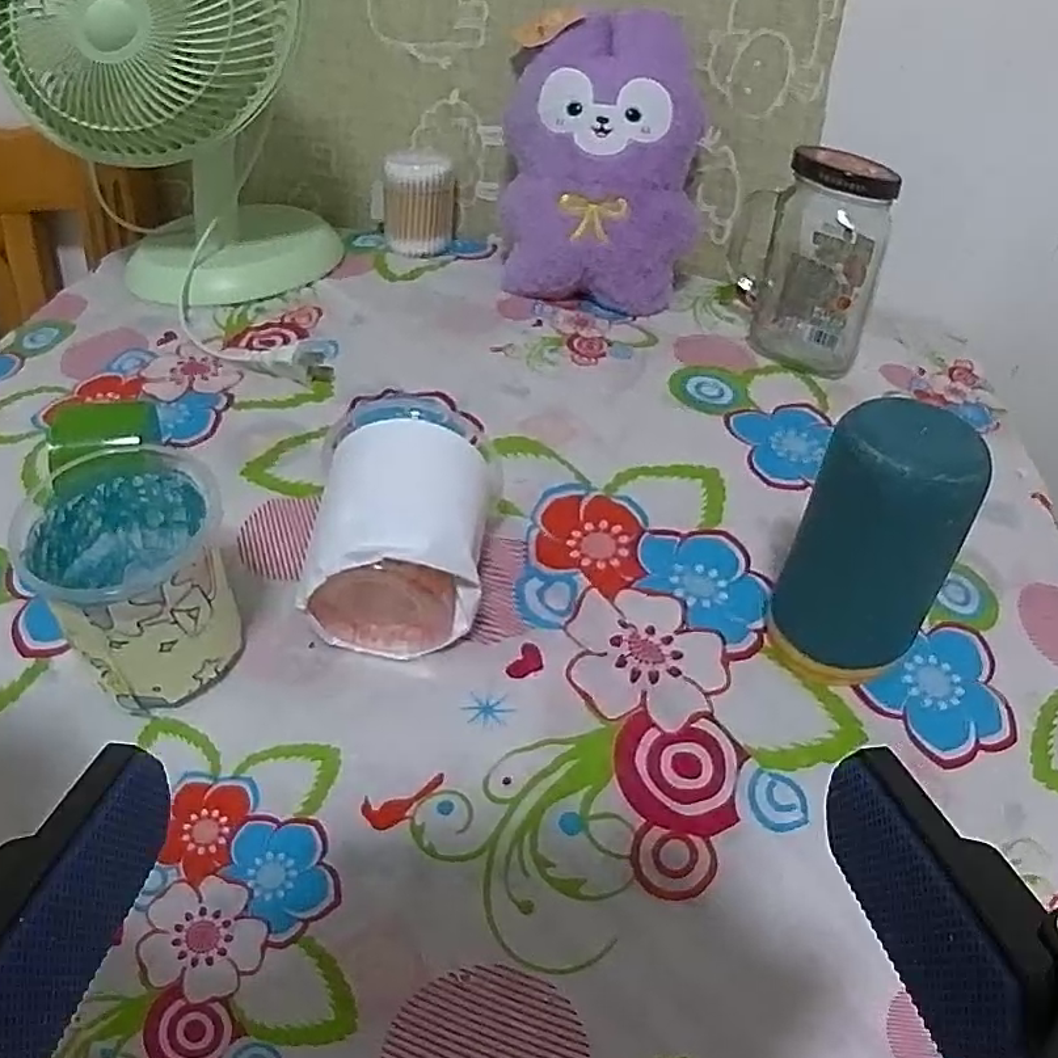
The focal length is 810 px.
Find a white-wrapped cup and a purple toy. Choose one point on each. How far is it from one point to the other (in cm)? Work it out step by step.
White-wrapped cup: at (388, 580), depth ≈ 28.2 cm
Purple toy: at (607, 118), depth ≈ 48.5 cm
Difference in the image plane ≈ 31.0 cm
Depth difference = 48.5 - 28.2 = 20.3 cm
Distance = sqrt(difference in the image plane^2 + depth difference^2) = sqrt(31.0^2 + 20.3^2) = 37.1 cm
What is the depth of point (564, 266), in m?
0.527
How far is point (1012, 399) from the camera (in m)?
0.616
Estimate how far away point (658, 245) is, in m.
0.515
